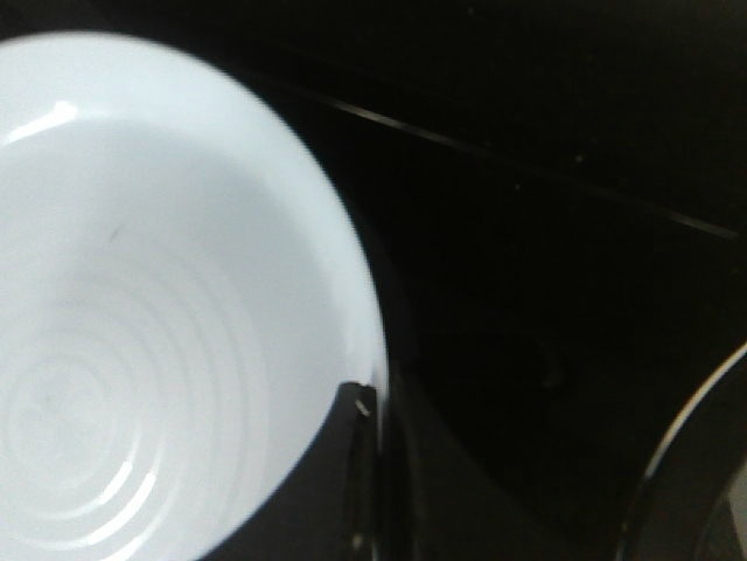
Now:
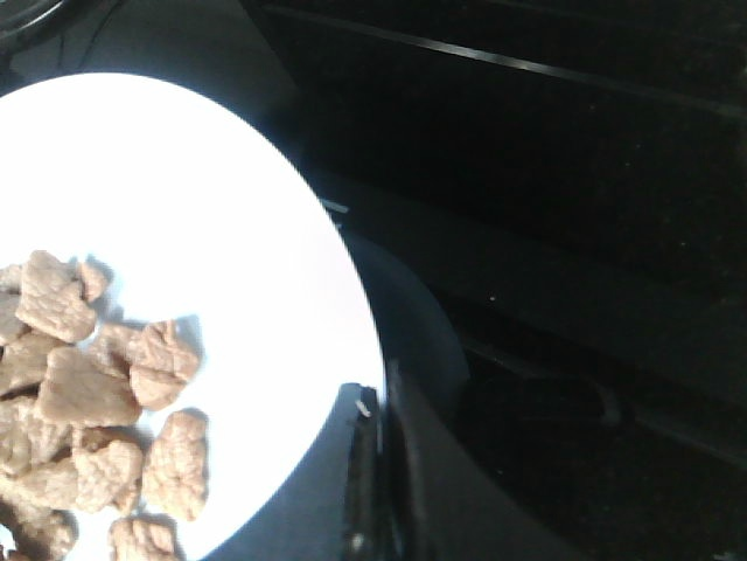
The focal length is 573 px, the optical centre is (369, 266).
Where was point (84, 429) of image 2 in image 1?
out of view
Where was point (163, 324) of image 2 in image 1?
out of view
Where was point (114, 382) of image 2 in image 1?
out of view
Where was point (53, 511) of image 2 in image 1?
out of view
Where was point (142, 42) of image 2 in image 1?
out of view
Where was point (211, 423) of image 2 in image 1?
out of view
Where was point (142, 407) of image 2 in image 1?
out of view
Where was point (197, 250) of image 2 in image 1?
out of view
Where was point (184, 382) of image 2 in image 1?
out of view
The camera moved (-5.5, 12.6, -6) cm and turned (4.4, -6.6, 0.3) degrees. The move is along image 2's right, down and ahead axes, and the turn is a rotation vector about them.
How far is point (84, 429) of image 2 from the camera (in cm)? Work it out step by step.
Same point in image 1: out of view, so can't triangulate
Depth ≈ 14.3 cm
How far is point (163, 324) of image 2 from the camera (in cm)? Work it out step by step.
Same point in image 1: out of view, so can't triangulate
Depth ≈ 14.8 cm
